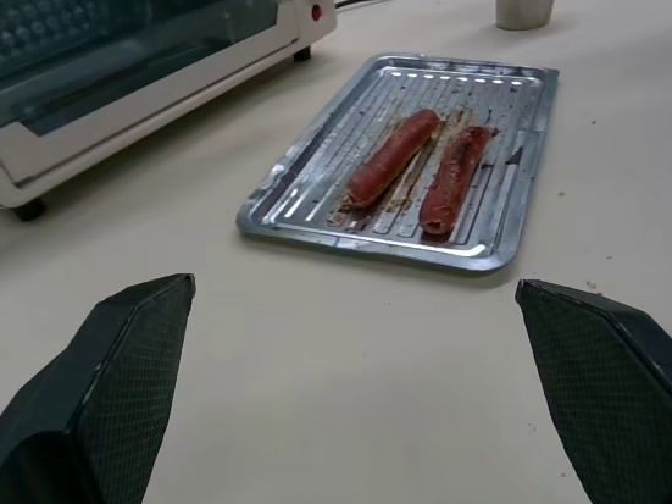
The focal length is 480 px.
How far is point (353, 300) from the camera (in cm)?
20.5
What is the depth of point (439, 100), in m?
0.331
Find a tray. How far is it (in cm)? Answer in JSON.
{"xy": [507, 188], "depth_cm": 24.1}
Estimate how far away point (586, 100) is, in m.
0.304
